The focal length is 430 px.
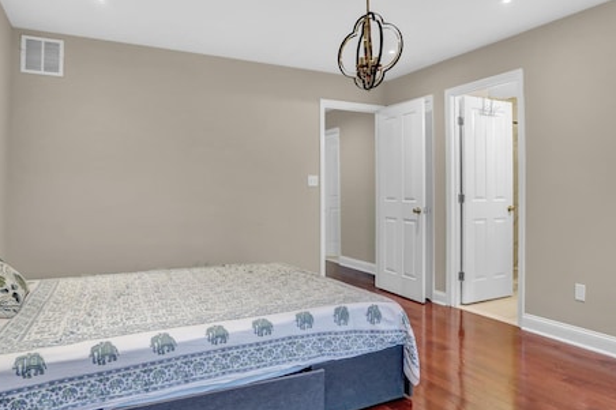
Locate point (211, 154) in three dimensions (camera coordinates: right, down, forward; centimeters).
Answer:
(-95, -50, 422)

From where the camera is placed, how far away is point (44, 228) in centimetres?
357

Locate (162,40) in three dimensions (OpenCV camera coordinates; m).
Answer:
(-1.30, -1.48, 3.77)

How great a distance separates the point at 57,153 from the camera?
3595 millimetres

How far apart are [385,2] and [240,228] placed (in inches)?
97.2

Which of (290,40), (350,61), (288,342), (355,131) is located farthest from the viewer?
(355,131)

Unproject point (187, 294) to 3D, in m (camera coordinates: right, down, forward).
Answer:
(-0.74, 0.54, 2.62)

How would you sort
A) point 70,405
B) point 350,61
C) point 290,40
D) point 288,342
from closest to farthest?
1. point 70,405
2. point 288,342
3. point 290,40
4. point 350,61

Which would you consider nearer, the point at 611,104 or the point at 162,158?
the point at 611,104

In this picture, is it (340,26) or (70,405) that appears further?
(340,26)

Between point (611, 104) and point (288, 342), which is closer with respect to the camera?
point (288, 342)

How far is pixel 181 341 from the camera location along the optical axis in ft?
6.31

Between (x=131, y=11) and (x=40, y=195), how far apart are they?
169 centimetres

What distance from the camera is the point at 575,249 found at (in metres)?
3.37

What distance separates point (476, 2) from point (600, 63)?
104cm

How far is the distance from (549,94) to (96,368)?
3.67 m

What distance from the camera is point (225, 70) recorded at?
4.27 metres

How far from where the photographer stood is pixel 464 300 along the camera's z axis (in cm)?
451

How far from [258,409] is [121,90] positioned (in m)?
3.04

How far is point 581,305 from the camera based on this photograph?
10.9 feet

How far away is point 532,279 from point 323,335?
7.50 feet

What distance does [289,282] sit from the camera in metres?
2.97

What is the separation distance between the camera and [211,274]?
131 inches
